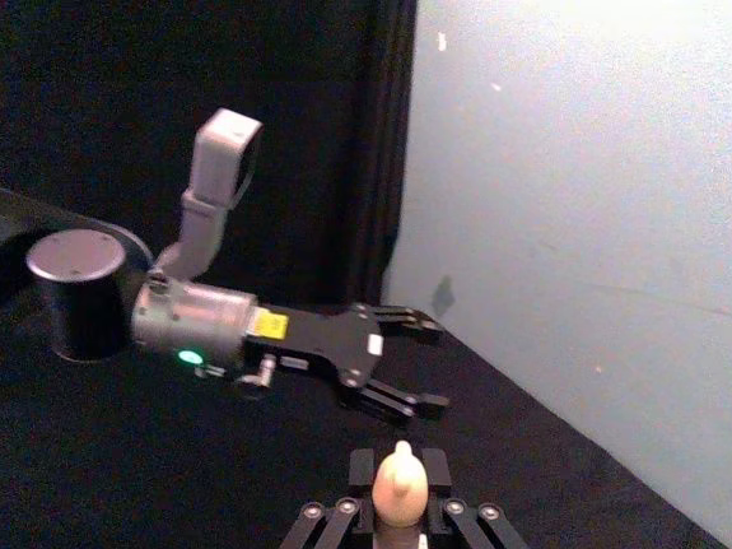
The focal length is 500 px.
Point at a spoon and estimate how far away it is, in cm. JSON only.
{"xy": [399, 484], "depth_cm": 13.5}
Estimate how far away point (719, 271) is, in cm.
42.1
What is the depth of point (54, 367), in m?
0.558
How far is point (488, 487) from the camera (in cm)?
44.6
